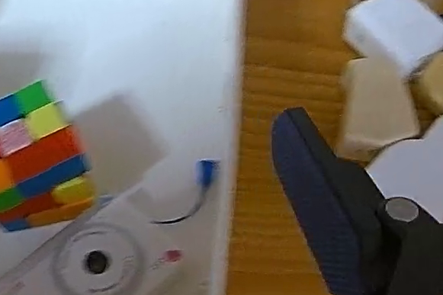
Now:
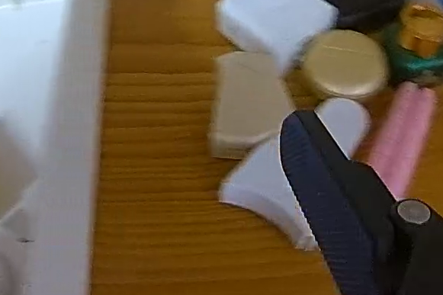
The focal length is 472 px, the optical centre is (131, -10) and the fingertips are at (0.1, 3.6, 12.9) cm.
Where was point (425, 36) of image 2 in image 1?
out of view
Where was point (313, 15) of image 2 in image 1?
[435, 34]
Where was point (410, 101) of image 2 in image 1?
out of view
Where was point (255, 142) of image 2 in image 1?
[381, 146]
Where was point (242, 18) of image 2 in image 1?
[370, 28]
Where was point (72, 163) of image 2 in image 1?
[209, 147]
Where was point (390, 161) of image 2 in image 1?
out of view
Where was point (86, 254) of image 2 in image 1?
[224, 241]
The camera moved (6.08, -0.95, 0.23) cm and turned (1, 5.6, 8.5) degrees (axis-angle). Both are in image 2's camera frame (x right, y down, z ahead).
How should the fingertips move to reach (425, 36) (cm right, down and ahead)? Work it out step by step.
Match in image 1: out of view, so can't triangulate
Depth: about 22.5 cm
Right of the camera: about 16.4 cm
Down from the camera: about 2.6 cm
Offset = (right, down, depth) - fingertips = (16.4, 2.6, 22.5) - (0.1, 3.6, 12.9) = (16.3, -1.0, 9.6) cm
Is that point where the fingertips would close? no
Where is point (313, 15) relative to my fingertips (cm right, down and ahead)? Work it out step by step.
Match in image 1: (435, 34)
Lens distortion: too large to triangulate
Depth: about 27.4 cm
Right of the camera: about 11.2 cm
Down from the camera: about 1.5 cm
Offset = (right, down, depth) - fingertips = (11.2, 1.5, 27.4) - (0.1, 3.6, 12.9) = (11.1, -2.1, 14.5) cm
Is that point where the fingertips would close? no
